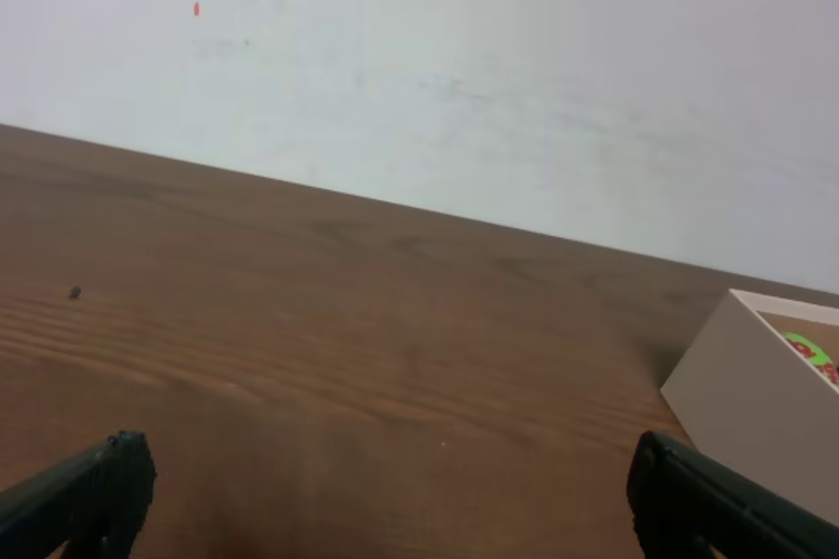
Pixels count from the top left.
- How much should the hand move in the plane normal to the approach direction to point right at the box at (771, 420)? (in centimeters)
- 23.8 centimeters right / 13.9 centimeters down
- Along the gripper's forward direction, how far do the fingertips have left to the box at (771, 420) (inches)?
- about 6.5 inches
